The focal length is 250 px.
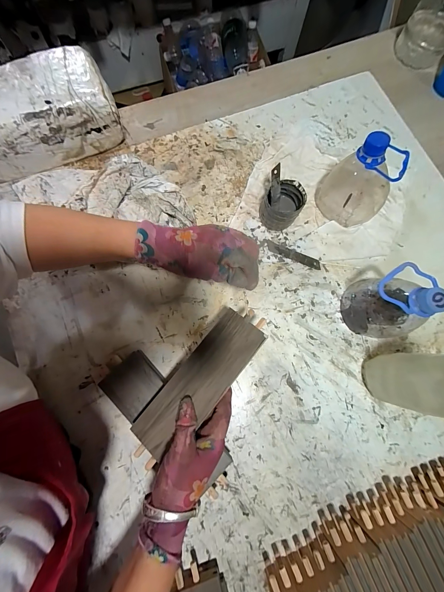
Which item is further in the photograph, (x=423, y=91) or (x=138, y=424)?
(x=423, y=91)

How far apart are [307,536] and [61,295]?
50.8 cm

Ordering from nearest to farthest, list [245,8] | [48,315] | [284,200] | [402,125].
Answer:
[48,315] < [284,200] < [402,125] < [245,8]

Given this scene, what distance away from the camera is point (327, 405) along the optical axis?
384mm

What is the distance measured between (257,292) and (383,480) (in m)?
0.336

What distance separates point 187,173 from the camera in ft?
1.536

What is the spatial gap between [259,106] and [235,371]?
531 mm

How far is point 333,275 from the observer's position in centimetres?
43.0

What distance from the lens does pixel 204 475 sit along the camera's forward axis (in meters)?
0.265

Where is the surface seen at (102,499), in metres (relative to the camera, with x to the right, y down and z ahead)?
(-0.165, 0.280, 0.339)

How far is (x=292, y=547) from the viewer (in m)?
0.335

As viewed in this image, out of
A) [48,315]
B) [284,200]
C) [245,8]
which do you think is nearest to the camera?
[48,315]

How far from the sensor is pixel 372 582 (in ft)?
0.922

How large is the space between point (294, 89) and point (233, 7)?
989mm

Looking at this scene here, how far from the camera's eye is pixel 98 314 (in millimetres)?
398

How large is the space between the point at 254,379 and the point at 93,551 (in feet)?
1.009

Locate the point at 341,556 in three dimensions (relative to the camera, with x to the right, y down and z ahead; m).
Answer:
(0.144, 0.314, 0.296)

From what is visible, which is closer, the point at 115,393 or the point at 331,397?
the point at 115,393

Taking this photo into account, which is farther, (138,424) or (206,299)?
(206,299)

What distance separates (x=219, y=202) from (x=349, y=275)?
26.7 centimetres

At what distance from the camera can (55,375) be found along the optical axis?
0.373 m

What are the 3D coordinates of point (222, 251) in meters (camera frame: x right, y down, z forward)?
(0.001, -0.049, 0.274)

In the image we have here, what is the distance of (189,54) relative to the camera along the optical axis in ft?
3.310
